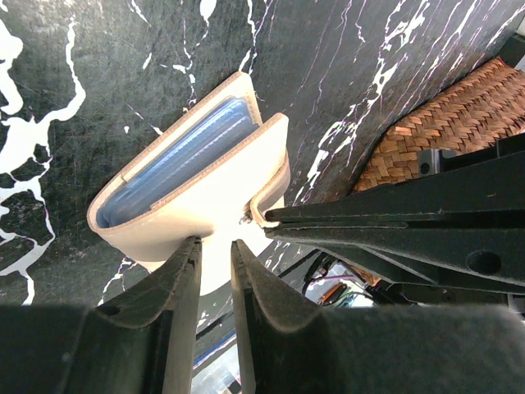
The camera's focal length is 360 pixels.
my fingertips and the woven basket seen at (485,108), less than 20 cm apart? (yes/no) no
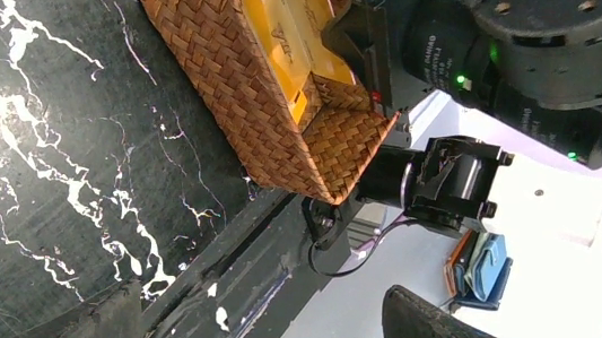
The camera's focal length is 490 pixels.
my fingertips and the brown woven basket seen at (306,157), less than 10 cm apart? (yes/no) no
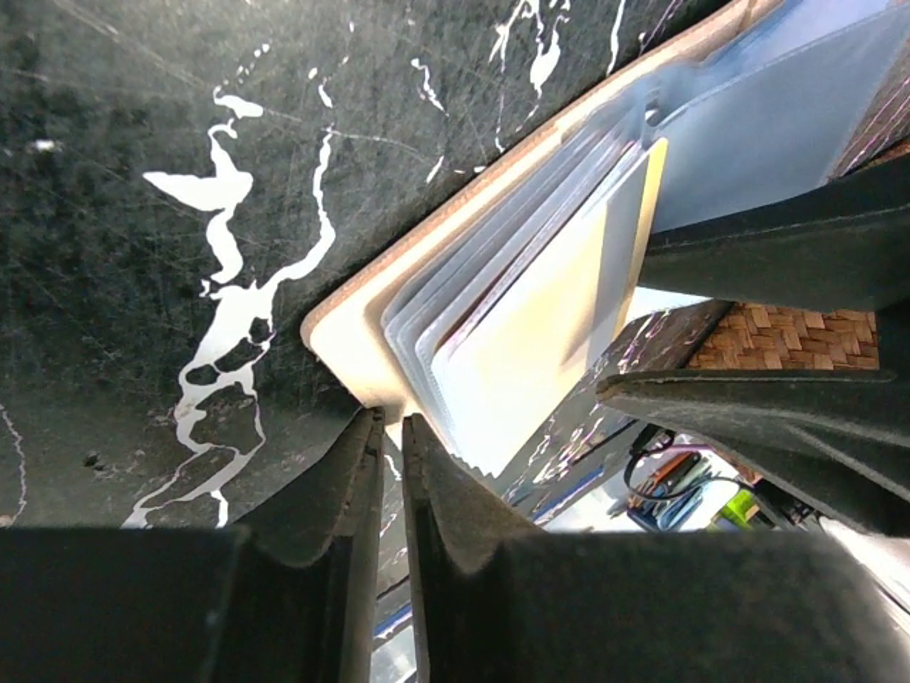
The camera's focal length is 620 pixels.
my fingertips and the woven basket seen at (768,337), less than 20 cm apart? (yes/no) no
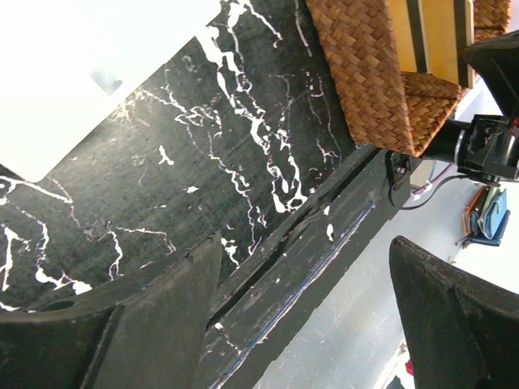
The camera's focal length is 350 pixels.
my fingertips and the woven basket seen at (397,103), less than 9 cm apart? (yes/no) no
